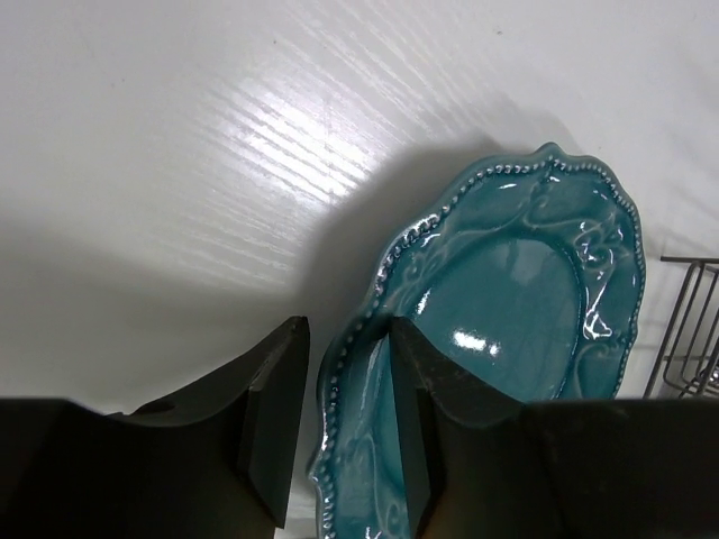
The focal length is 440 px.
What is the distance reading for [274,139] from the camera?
127 mm

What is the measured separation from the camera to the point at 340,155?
0.140 m

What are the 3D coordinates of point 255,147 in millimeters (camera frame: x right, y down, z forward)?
(-30, -36, 125)

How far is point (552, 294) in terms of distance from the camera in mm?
213

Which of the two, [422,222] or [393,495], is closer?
[422,222]

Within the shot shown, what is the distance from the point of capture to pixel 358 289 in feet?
0.518

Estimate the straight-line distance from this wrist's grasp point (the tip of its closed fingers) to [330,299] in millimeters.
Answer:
10

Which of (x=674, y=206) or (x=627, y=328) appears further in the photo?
(x=674, y=206)

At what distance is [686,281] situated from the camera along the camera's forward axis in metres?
0.306

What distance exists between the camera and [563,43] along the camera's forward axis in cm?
18.0

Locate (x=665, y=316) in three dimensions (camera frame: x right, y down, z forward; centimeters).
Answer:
(21.4, 2.8, 30.7)

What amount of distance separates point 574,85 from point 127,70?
6.93 inches

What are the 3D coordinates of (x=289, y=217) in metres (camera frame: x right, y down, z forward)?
(-0.023, -0.018, 0.136)

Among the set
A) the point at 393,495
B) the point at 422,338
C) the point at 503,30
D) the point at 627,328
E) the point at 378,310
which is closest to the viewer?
the point at 422,338

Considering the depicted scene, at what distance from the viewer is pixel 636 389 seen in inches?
12.27

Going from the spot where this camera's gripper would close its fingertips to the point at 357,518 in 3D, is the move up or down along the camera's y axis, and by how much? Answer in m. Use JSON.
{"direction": "down", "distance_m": 0.074}

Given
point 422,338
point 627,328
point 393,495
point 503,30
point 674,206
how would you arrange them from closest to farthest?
1. point 422,338
2. point 503,30
3. point 393,495
4. point 627,328
5. point 674,206

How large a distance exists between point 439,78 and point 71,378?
0.479ft

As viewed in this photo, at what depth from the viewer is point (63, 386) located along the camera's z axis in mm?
115

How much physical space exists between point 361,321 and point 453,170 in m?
0.071

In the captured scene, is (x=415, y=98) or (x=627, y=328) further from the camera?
(x=627, y=328)

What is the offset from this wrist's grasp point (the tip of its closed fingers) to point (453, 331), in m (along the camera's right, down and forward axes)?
(0.043, 0.007, 0.032)

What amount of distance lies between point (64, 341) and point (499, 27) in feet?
0.569

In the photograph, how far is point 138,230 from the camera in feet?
0.375

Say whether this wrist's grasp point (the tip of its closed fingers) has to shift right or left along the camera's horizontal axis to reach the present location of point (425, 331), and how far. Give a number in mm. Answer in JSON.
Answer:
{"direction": "right", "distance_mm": 30}

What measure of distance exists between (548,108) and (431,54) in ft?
0.222

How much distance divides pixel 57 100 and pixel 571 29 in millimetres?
187
